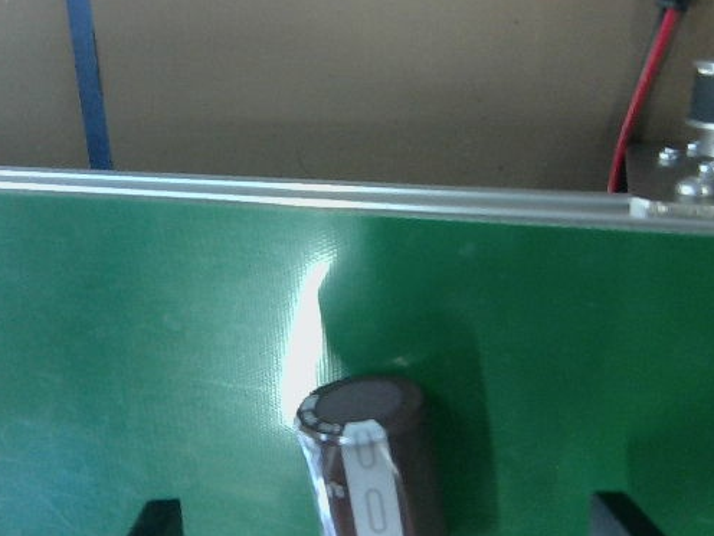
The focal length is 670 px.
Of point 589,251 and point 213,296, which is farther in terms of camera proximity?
point 213,296

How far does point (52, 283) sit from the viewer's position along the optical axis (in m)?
0.186

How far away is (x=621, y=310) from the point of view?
0.452ft

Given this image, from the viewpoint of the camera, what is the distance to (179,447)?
189 millimetres

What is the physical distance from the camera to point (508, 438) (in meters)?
0.155

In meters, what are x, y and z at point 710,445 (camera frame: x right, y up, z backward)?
(0.073, -0.037, -0.141)

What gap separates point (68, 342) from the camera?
0.191 m

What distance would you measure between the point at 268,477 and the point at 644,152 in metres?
0.134

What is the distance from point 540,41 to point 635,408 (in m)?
0.106

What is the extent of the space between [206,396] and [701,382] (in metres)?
0.119

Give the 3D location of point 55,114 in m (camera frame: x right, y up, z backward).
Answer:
(-0.115, 0.059, -0.250)

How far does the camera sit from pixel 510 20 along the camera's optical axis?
7.52 inches

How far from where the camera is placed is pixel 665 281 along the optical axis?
0.436ft

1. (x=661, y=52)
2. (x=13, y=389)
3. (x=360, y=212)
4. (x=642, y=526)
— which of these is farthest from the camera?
(x=13, y=389)

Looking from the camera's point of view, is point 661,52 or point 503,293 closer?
point 503,293

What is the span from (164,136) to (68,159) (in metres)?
0.046

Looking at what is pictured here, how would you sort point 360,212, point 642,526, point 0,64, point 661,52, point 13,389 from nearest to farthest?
1. point 642,526
2. point 360,212
3. point 661,52
4. point 13,389
5. point 0,64

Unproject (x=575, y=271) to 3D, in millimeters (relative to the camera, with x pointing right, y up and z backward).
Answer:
(45, -1, -138)

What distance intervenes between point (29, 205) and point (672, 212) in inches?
6.25

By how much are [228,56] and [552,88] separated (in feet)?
0.345

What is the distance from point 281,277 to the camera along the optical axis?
0.161 meters

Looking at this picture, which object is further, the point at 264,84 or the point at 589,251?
the point at 264,84

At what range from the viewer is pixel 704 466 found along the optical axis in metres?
0.143
